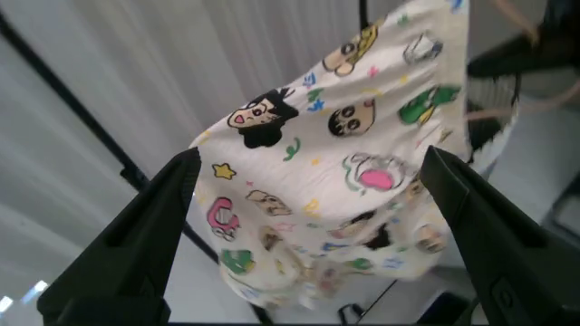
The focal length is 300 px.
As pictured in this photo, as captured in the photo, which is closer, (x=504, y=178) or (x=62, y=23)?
(x=62, y=23)

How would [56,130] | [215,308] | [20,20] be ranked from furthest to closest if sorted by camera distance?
[215,308] > [56,130] > [20,20]

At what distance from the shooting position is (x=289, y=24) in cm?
128.2

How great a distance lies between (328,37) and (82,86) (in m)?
1.052

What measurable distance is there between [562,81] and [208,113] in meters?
1.639

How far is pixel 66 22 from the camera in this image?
875 mm

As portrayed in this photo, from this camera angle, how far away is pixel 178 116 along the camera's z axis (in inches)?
48.23

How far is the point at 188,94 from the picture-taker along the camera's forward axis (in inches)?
47.01

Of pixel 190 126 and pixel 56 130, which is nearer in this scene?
pixel 56 130

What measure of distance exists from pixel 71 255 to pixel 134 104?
73.9 centimetres

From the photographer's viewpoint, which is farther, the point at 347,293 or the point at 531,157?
the point at 531,157

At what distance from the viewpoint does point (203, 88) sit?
1.224 metres

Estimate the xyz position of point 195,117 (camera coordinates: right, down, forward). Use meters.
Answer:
(-0.397, -0.203, 1.260)

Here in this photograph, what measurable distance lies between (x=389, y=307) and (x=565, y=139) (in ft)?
3.543

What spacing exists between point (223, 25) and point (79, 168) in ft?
2.538

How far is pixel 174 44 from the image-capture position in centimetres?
107.3

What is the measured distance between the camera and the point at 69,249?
1237 mm

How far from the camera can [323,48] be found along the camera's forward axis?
1440mm

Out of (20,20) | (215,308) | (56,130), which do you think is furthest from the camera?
(215,308)

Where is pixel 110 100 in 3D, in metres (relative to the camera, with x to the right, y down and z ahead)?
(-0.638, -0.232, 1.050)

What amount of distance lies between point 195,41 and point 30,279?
3.906 ft

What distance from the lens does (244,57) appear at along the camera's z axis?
124.7cm

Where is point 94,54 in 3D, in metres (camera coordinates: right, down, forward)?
(-0.632, -0.360, 0.955)
